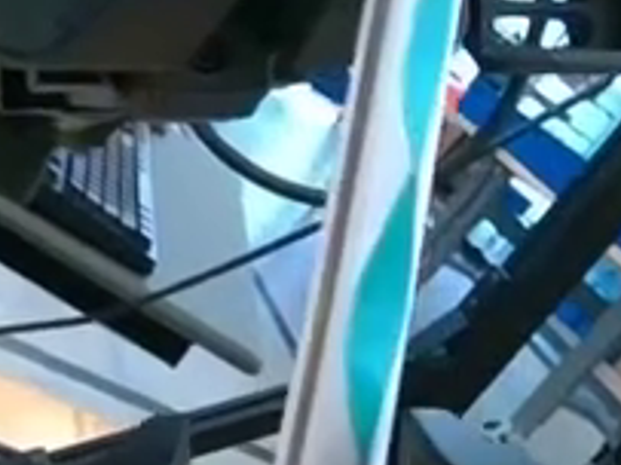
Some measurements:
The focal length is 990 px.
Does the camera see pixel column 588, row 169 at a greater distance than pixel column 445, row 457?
Yes

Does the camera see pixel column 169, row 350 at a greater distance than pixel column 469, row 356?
Yes

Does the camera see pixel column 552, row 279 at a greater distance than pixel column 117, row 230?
No

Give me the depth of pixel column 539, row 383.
4175 millimetres

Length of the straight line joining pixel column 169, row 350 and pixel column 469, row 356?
344 millimetres

